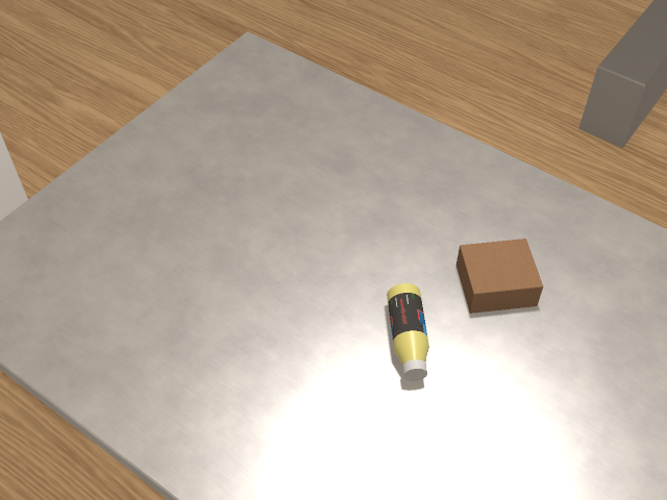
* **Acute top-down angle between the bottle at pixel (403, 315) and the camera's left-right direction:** 86°
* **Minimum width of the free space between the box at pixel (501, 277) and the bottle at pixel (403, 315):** 0.06 m
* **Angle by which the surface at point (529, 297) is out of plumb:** 0°
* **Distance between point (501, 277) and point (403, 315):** 0.15 m
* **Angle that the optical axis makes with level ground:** 51°
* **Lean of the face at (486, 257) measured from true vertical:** 90°
